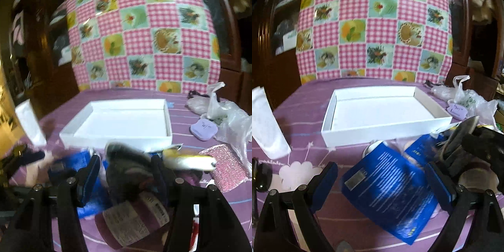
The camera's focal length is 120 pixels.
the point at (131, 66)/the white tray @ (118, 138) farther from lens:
The point at (131, 66)
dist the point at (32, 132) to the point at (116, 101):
30.0 cm
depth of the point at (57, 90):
82.0 cm
